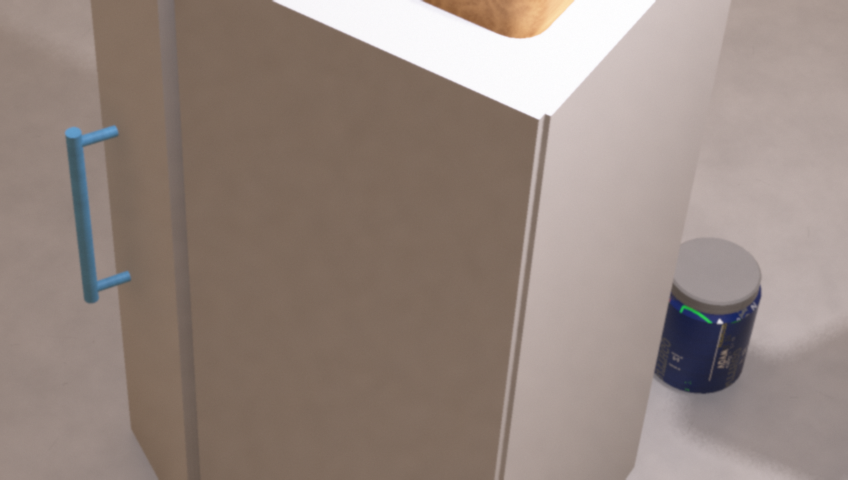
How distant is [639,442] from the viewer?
1.583m

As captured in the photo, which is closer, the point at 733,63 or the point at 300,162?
the point at 300,162

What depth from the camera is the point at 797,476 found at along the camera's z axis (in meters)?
1.566

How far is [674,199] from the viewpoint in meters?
1.309

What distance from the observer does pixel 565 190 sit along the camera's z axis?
1.084 metres

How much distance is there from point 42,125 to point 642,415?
2.196 feet

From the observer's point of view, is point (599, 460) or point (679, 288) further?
point (679, 288)

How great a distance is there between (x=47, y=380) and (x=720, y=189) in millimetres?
653

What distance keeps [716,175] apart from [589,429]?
51.1cm

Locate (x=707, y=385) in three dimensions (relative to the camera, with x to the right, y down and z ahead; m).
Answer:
(0.240, 0.123, 1.608)

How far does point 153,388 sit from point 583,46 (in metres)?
0.536

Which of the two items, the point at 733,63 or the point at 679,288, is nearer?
the point at 679,288

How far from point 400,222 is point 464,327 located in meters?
0.078

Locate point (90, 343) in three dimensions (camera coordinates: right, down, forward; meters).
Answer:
(-0.285, 0.089, 1.630)

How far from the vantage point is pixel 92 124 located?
5.986 ft

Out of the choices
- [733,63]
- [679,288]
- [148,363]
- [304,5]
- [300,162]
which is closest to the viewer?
[304,5]

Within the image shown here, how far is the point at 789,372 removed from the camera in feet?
5.400

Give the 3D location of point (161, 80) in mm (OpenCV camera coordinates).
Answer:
(-159, -97, 1155)

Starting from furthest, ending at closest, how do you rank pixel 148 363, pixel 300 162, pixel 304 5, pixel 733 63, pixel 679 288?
pixel 733 63, pixel 679 288, pixel 148 363, pixel 300 162, pixel 304 5

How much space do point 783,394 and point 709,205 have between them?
0.764 feet

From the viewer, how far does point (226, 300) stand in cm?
126.9

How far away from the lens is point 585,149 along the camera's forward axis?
42.70 inches

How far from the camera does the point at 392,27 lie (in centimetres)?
105.2
